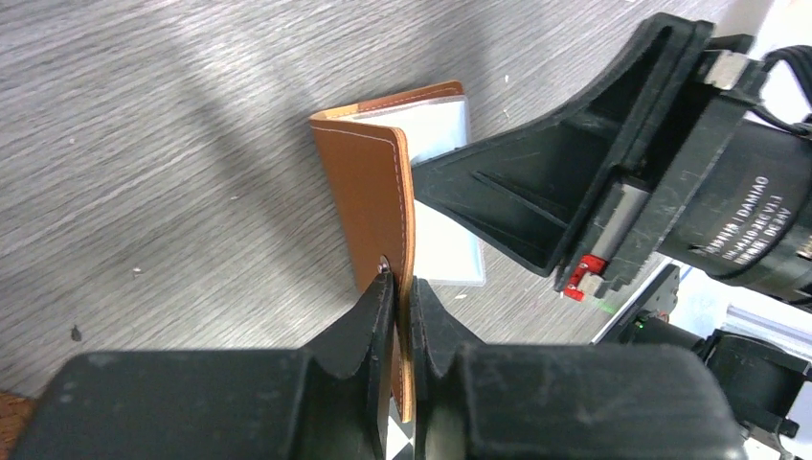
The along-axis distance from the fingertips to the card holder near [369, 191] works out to 2.2 cm.
